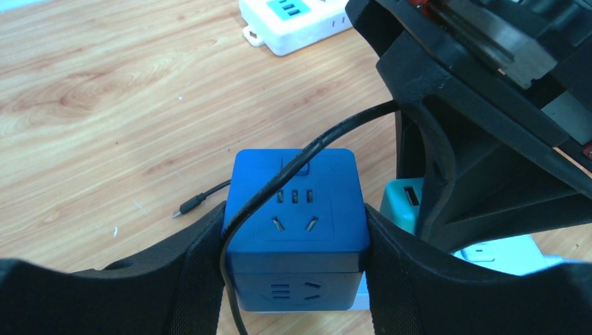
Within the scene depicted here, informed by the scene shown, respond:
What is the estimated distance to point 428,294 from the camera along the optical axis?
7.1 centimetres

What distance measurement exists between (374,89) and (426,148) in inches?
7.90

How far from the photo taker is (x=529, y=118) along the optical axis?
73 mm

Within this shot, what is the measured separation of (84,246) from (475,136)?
24.0 cm

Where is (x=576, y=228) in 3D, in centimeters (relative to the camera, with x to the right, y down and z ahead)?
(21.4, 4.7, 22.8)

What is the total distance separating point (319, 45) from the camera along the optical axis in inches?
12.53

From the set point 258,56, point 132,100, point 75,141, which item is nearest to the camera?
point 75,141

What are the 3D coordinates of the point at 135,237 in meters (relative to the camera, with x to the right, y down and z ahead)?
(-0.112, 0.049, 0.214)

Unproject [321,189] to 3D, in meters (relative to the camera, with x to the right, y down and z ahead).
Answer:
(0.011, 0.010, 0.135)

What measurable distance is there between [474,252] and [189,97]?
0.251m

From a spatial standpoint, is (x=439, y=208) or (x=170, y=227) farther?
(x=170, y=227)

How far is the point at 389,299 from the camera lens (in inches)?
4.02

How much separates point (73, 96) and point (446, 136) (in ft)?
1.019

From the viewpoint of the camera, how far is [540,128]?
0.076 meters

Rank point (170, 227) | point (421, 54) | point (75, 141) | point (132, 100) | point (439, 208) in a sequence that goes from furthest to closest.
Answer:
point (132, 100) > point (75, 141) > point (170, 227) > point (439, 208) > point (421, 54)

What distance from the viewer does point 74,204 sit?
0.224m

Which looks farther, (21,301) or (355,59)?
(355,59)

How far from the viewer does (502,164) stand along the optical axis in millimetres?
105

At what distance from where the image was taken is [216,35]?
0.319 m

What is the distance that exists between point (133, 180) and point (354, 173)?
178 mm

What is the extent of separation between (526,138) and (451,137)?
18 millimetres

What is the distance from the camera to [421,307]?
0.075m
